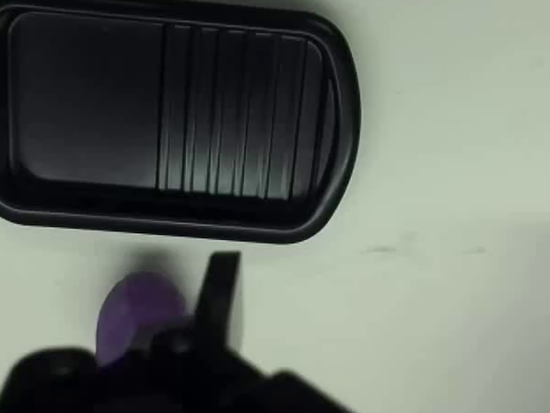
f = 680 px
Tell me how far into the scene pixel (289, 138) sits, measured from the camera. Answer in inches. Spell it out.
Eighteen inches
I'd like the distance from the camera to pixel (274, 218). Answer in inches. Spell it out.
Eighteen inches
Say the depth of pixel (381, 200). Answer in inches. Spell it out.
Nineteen inches
Of the two, pixel (412, 355) and pixel (433, 52), which is closest to the camera?
Pixel (433, 52)
